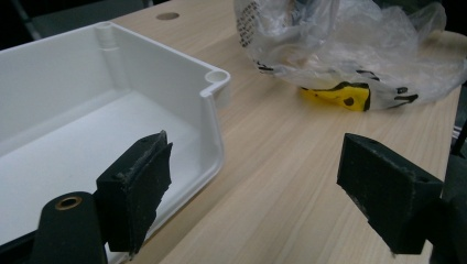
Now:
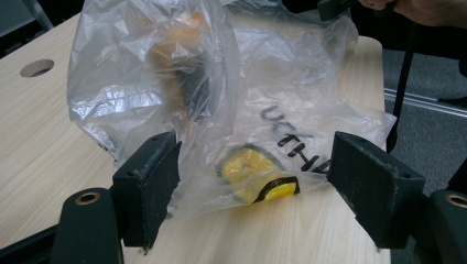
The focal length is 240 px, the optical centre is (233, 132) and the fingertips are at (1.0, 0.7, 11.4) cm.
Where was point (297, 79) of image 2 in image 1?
[379, 43]
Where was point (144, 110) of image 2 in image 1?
out of view
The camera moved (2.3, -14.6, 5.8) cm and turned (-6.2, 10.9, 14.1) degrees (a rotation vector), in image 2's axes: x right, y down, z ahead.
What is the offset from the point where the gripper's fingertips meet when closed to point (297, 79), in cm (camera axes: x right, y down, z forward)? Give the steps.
Same point in image 1: (379, 43)
Lens distortion: small
Without the rotation = (379, 43) rotated by (6.2, -10.9, -14.1) degrees = (301, -6)
Parallax in y = -6 - 79 = -85 px
Pixels from centre = -6 - 132 = -138 px
Depth = (focal length * move down - pixels from centre * move ahead) / parallax = (240 * (-14.6) - (-138) * 5.8) / (-85) = (-3504 - (-800.4)) / (-85) = -2703.6 / (-85) = 31.8 cm
Right of the camera = (x - centre x) * depth / focal length = (297 - 233) * 31.8 / 240 = 8.5 cm
Down from the camera = (y - centre y) * depth / focal length = (79 - 132) * 31.8 / 240 = -7.0 cm
Offset = (right, down, depth) - fingertips = (8.5, -7.0, 31.8) - (1.0, 0.7, 11.4) = (7.5, -7.7, 20.4) cm
Would closing now pinch that exact spot? no
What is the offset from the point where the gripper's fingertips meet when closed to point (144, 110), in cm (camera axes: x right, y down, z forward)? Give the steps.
Same point in image 1: out of view, so can't triangulate
Depth by eye ≈ 14.3 cm
Right of the camera = (x - centre x) * depth / focal length = (144 - 233) * 14.3 / 240 = -5.3 cm
Down from the camera = (y - centre y) * depth / focal length = (110 - 132) * 14.3 / 240 = -1.3 cm
Offset = (right, down, depth) - fingertips = (-5.3, -1.3, 14.3) - (1.0, 0.7, 11.4) = (-6.3, -2.0, 2.9) cm
Would closing now pinch that exact spot? no
